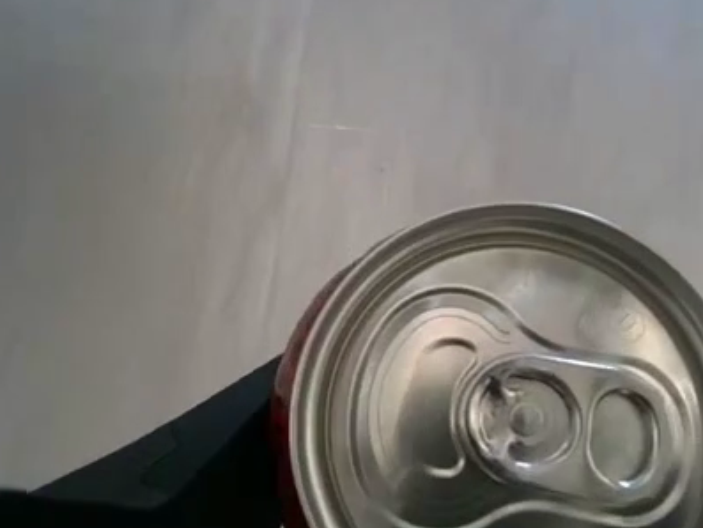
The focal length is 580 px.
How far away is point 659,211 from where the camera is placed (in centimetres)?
20.1

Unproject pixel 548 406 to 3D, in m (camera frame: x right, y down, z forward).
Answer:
(0.022, 0.016, 0.061)

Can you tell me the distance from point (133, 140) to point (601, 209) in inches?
6.78

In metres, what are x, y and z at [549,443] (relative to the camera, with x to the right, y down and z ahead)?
(0.022, 0.019, 0.060)

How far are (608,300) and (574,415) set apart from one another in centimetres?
1.5

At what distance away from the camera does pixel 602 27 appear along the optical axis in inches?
8.98

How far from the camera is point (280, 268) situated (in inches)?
7.84

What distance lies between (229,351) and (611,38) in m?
0.192

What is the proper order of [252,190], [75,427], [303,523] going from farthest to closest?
[252,190] → [75,427] → [303,523]

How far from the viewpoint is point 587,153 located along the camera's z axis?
210mm

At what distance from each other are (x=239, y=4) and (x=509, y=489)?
0.747 feet

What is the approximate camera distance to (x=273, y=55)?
0.749 ft

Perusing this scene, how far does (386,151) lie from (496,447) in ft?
0.542

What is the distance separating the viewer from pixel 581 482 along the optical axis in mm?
57

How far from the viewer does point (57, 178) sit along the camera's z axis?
214 mm

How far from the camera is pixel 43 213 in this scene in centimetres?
20.9

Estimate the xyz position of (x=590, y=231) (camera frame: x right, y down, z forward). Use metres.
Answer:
(0.029, -0.004, 0.068)

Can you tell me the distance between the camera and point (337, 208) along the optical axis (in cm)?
20.6

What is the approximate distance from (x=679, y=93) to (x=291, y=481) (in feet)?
0.738

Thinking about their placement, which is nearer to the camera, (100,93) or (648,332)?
(648,332)

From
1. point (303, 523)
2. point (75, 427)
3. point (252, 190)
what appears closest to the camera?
point (303, 523)

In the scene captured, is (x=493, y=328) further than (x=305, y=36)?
No

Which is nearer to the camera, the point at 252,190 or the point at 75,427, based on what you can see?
the point at 75,427
